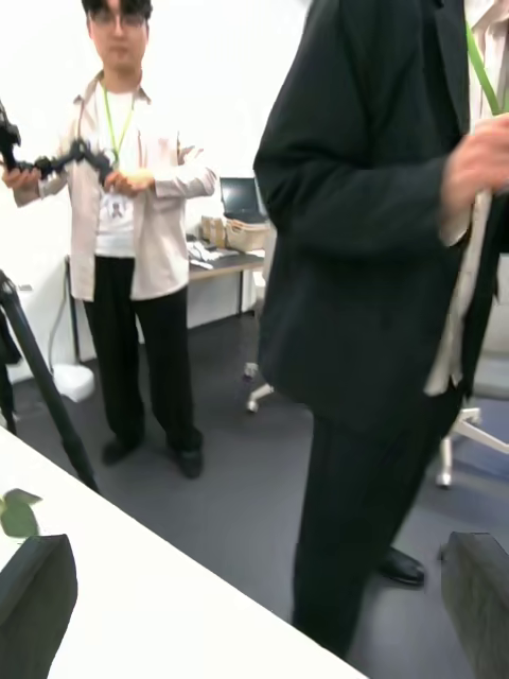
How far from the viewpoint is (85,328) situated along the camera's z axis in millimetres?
2586

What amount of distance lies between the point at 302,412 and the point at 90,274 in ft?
4.499

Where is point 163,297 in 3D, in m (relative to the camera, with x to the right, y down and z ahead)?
(-0.306, -0.156, 1.497)

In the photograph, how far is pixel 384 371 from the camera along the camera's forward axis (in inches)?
23.12

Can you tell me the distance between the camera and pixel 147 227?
4.466ft

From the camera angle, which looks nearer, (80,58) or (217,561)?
(217,561)

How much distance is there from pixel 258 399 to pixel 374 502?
1.672 m

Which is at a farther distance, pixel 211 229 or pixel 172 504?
pixel 211 229

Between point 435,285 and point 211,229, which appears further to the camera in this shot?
point 211,229

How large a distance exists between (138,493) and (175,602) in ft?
4.178

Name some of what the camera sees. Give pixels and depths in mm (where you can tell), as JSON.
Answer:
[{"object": "person", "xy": [362, 245], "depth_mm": 481}, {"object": "green stem", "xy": [483, 69]}]

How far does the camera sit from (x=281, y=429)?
2.123m

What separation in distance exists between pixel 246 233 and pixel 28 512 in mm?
2213

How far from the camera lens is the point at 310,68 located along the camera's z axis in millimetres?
488

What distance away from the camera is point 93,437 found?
1.976 metres

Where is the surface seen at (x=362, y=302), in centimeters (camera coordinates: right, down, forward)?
(15.5, -5.2, 57.1)

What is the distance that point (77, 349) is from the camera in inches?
102.04

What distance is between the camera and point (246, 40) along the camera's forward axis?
9.340 ft
